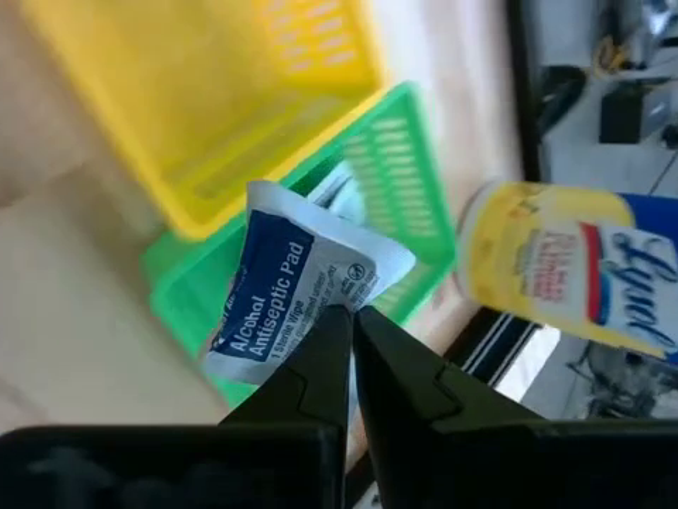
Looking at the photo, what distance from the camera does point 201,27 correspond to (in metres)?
0.20

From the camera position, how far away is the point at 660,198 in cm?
31.3

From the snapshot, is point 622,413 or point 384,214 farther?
point 622,413

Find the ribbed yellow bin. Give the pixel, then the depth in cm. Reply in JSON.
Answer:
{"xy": [206, 98], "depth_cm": 20.5}

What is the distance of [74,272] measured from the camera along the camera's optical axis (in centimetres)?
18.4

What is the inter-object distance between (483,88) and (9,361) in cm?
34.8

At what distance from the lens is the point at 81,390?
0.20 metres

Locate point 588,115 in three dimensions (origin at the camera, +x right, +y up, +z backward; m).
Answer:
(0.210, 0.118, -0.399)

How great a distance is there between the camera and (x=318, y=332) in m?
0.09

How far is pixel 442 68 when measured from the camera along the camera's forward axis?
1.051ft

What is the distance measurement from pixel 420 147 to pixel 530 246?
0.480 feet

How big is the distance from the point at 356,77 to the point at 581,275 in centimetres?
20.9

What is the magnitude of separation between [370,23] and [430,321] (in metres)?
0.25

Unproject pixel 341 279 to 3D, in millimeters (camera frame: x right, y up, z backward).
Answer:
(0, -6, -114)

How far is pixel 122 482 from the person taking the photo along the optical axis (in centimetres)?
3.6

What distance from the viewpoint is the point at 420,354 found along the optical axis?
0.261 feet

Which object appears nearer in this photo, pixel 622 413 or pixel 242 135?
pixel 242 135

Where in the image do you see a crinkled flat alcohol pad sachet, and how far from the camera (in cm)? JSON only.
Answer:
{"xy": [290, 289], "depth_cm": 11.4}

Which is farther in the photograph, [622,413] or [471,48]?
[622,413]
